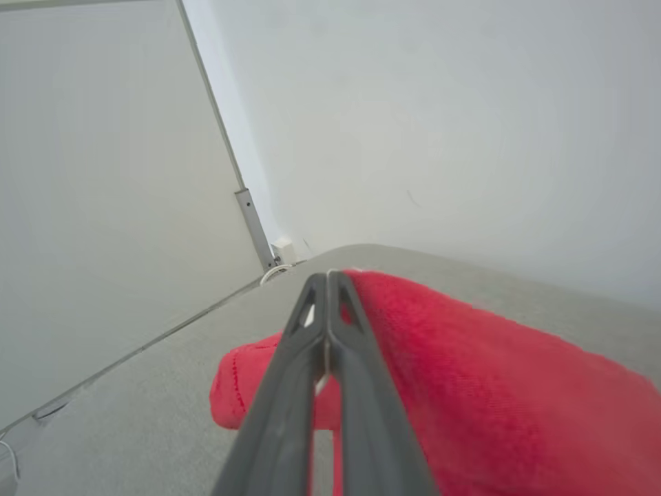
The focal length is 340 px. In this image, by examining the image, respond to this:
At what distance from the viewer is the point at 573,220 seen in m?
0.392

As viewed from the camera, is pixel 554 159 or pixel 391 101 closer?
pixel 554 159

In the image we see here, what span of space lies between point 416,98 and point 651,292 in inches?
14.81

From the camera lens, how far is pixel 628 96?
317 millimetres

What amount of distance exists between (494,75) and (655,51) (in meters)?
0.154

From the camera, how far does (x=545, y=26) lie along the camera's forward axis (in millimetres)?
355

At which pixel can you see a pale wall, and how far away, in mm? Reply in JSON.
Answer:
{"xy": [450, 138], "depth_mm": 480}

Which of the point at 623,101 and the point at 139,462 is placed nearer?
the point at 139,462

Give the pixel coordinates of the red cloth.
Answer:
(485,373)

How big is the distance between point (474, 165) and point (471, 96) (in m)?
0.086

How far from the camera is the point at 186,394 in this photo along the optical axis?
290 mm

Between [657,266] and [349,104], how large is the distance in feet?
1.575

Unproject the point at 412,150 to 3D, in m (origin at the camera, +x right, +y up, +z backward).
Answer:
(0.126, 0.150, -0.534)

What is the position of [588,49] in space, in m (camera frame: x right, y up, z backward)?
(0.254, 0.195, -0.332)

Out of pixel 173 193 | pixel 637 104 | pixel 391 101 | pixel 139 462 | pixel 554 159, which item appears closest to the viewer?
pixel 139 462

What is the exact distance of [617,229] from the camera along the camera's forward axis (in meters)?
0.359

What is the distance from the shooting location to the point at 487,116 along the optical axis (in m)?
0.432

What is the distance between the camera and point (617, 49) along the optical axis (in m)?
0.314

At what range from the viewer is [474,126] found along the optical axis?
448 mm
